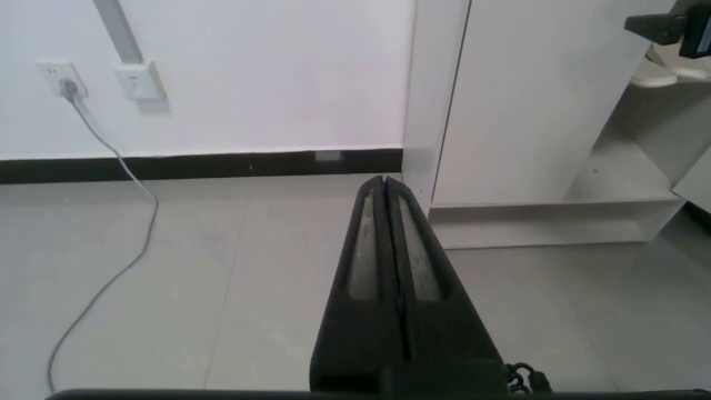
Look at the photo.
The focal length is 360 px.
> Based on this photo, what's the distance between the point at (442, 175) and the cabinet @ (522, 100)?
Close to 15.0 cm.
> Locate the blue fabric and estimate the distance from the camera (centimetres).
No blue fabric in view, so I can't say.
> the depth at the point at (474, 229)?
About 71.5 cm.
